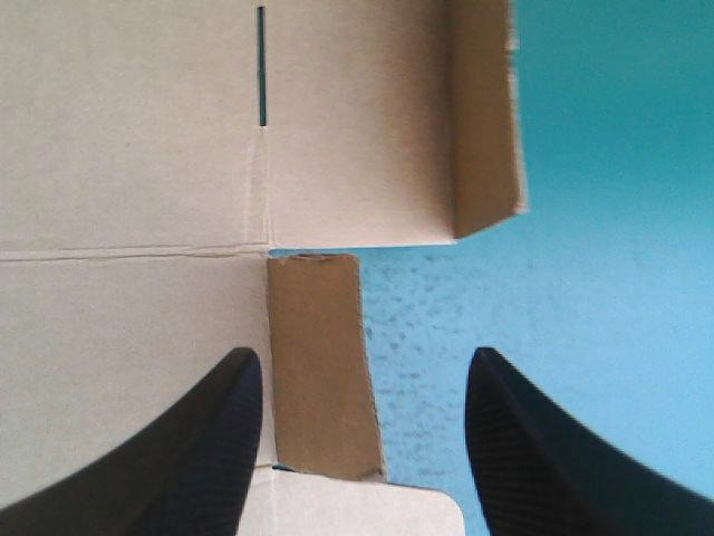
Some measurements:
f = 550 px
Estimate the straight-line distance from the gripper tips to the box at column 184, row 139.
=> ~17.6 cm.
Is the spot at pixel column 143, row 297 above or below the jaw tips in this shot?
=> Above.
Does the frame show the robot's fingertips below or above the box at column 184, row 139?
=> Below.
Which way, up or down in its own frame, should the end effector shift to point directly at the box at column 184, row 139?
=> Up.
